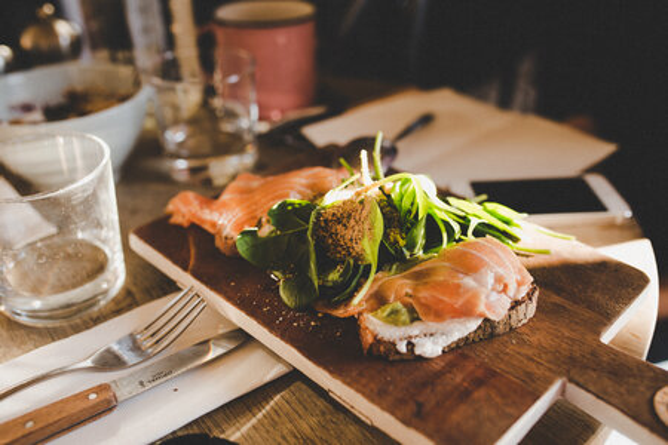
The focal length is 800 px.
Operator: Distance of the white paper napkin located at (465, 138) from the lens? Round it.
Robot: 0.63 metres
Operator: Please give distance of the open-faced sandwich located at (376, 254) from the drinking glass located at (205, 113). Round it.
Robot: 0.29 metres
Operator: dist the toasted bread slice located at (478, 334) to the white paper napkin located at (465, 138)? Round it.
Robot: 0.28 metres
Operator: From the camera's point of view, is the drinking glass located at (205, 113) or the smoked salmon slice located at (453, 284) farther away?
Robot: The drinking glass
